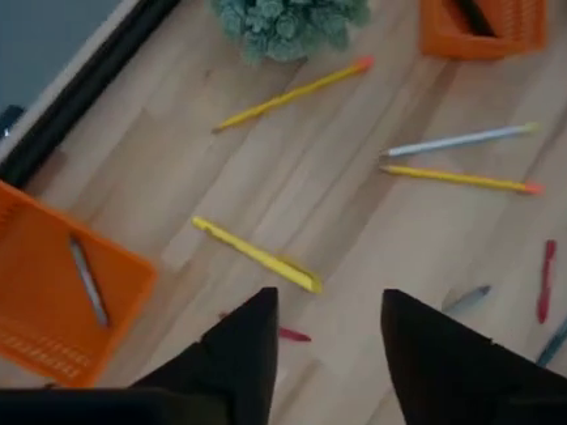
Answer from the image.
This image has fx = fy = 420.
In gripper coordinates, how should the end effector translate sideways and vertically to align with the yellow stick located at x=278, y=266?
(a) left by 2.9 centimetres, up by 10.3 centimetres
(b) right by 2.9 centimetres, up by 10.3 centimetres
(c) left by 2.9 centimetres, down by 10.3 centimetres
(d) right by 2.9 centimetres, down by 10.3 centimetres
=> (c) left by 2.9 centimetres, down by 10.3 centimetres
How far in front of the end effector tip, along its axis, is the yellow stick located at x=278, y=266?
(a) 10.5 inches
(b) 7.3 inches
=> (a) 10.5 inches
